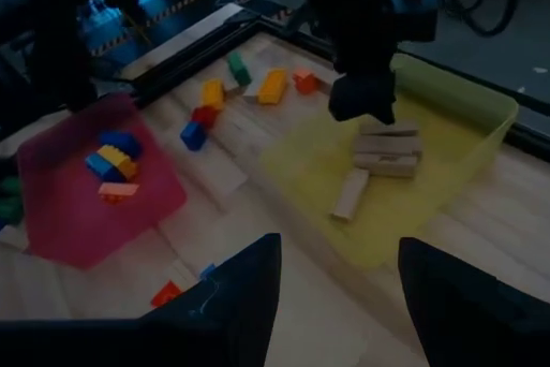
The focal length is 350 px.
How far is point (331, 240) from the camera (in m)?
0.402
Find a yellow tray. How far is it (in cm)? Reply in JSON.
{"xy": [463, 114], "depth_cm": 45.0}
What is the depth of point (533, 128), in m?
0.427
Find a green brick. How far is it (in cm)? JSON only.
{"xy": [239, 71], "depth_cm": 60.7}
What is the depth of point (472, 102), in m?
0.429
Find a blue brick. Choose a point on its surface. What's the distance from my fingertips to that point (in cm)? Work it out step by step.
Where the fingertips would meet: at (344, 246), depth ≈ 10.9 cm
Blue brick: at (122, 141), depth ≈ 54.2 cm
Ahead = object depth - fingertip depth = 54.2 - 10.9 = 43.3 cm
Right of the fingertips ≈ -30.5 cm
Down from the fingertips ≈ -9.1 cm
Total distance = √(ahead² + right² + down²) = √(43.3² + (-30.5)² + (-9.1)²) = 53.7 cm
